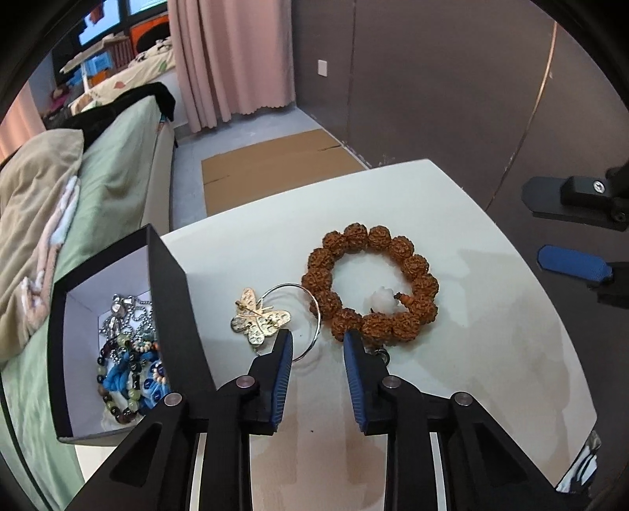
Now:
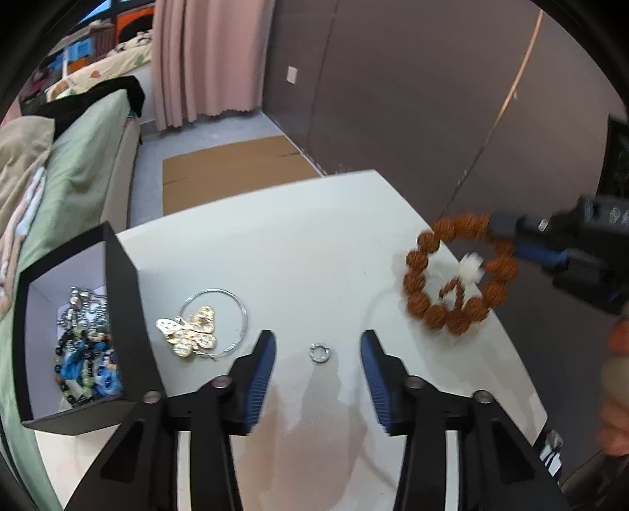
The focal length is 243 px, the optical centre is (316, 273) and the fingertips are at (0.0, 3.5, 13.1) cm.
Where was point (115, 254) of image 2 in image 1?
[160, 258]
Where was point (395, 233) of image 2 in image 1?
[455, 223]
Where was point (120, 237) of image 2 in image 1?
[164, 239]
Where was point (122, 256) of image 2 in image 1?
[168, 259]
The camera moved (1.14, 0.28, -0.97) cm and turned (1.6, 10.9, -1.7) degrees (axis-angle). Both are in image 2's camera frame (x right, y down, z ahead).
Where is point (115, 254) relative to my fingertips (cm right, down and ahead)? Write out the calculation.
In image 1: (160, 258)
Lens distortion: too large to triangulate
Depth by eye ≈ 11.1 cm
Right of the camera ≈ -12.4 cm
Down from the camera ≈ -1.2 cm
From the fingertips = (right, down, depth) − fingertips = (-12.4, -1.2, 11.1) − (0.0, 3.5, 13.1) = (-12.4, -4.7, -2.0) cm
Would closing now pinch that exact spot? no
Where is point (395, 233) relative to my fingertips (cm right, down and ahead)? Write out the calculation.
In image 1: (455, 223)
Lens distortion: too large to triangulate
Depth by eye ≈ 21.5 cm
Right of the camera ≈ 7.4 cm
Down from the camera ≈ -3.7 cm
From the fingertips = (right, down, depth) − fingertips = (7.4, -3.7, 21.5) − (0.0, 3.5, 13.1) = (7.4, -7.2, 8.4) cm
Would closing now pinch that exact spot? no
